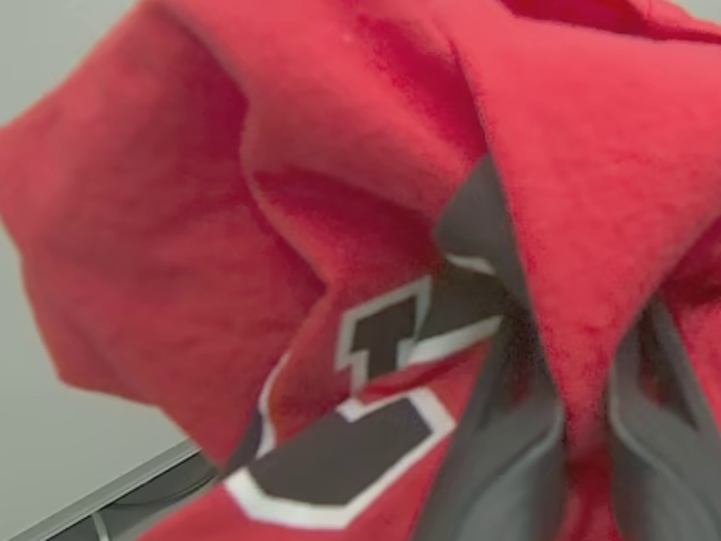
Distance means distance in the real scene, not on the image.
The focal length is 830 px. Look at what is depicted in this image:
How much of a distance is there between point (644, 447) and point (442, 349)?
0.112 feet

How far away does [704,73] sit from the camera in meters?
0.087

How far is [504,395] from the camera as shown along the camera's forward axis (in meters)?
0.087

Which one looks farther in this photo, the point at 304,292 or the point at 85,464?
the point at 85,464

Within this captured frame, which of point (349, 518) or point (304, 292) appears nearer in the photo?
point (349, 518)

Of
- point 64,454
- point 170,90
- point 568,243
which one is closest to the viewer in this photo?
point 568,243

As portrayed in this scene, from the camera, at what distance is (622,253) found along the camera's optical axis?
0.265 ft

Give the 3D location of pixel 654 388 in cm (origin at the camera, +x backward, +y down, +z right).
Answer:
(-8.3, 1.3, 3.0)

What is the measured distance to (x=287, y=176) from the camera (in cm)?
10.0

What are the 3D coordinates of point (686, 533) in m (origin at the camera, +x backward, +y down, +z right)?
(-0.063, 0.022, 0.026)

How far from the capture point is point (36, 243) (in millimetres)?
118

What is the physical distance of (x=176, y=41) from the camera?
0.316ft

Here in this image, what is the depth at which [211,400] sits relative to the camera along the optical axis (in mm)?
123

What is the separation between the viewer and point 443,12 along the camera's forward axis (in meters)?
0.089

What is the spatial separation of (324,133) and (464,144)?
1.4cm

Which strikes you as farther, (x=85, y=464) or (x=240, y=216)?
(x=85, y=464)

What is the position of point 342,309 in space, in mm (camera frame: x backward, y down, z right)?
(-102, 5, -2)

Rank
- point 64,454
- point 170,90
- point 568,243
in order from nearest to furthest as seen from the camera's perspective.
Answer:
point 568,243 < point 170,90 < point 64,454

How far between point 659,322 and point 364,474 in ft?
0.117

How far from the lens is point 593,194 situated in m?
0.081

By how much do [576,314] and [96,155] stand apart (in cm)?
6.0

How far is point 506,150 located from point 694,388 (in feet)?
0.099
